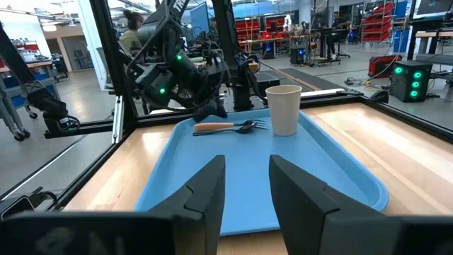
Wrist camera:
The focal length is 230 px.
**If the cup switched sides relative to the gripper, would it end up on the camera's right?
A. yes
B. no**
B

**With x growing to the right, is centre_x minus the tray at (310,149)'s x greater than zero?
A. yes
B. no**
B

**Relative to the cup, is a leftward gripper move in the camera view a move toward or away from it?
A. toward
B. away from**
B

